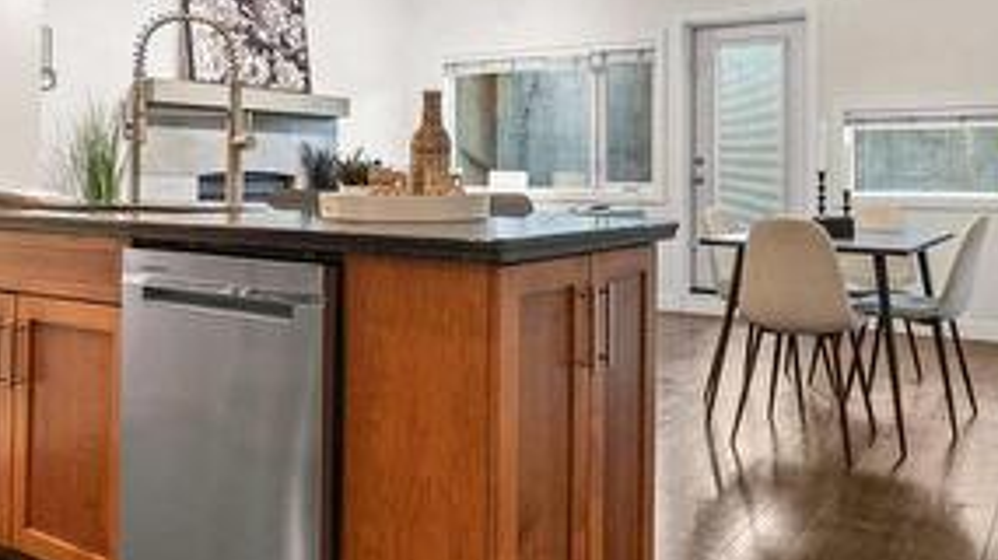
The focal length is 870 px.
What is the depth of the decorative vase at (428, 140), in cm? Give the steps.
Opposite edges: (431, 89), (431, 193)
True span ≈ 22.1 cm
Apparent span = 193 − 89 = 104 px
Distance from the camera = focal length × true span ÷ apparent span = 870 × 22.1 ÷ 104 = 184.9 cm
